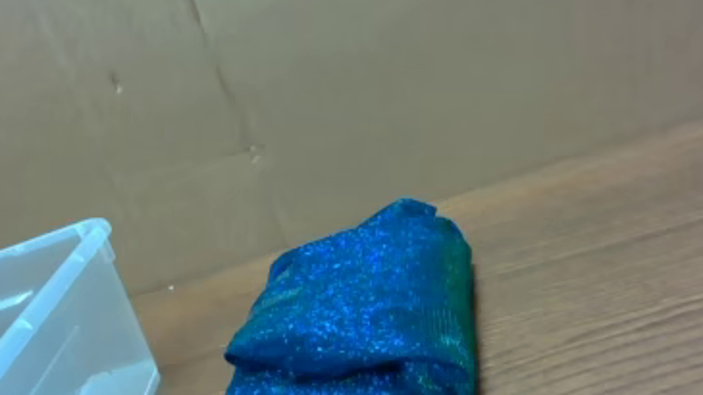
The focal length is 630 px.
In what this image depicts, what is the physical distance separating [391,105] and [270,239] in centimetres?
18.4

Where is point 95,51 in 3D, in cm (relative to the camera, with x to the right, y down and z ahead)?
(-24.0, -13.7, 57.7)

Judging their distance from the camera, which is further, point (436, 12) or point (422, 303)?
point (436, 12)

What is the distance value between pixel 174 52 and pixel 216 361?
0.942 ft

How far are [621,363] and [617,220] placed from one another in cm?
16.9

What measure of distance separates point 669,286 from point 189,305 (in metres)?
0.409

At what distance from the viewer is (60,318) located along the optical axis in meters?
0.359

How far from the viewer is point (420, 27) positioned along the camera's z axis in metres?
0.579

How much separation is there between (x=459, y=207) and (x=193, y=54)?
0.287 m

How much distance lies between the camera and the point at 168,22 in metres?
0.571

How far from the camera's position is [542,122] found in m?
0.612

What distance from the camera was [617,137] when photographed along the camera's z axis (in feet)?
2.029

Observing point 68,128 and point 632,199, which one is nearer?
point 632,199

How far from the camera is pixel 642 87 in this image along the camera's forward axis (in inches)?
23.72

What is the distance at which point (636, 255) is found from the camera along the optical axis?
44.9cm

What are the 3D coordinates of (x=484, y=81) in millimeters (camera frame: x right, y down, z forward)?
(119, -104, 598)

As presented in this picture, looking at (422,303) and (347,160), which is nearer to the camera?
(422,303)

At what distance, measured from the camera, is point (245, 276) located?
61.8 cm

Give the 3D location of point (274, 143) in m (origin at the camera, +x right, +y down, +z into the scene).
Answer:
(-0.076, -0.052, 0.612)

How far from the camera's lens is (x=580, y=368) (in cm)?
36.1

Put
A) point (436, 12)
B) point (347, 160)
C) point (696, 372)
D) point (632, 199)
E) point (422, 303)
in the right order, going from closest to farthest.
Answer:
1. point (696, 372)
2. point (422, 303)
3. point (632, 199)
4. point (436, 12)
5. point (347, 160)

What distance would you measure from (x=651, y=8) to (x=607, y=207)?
18.7cm

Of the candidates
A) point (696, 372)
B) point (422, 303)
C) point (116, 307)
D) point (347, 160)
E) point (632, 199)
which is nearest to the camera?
point (696, 372)
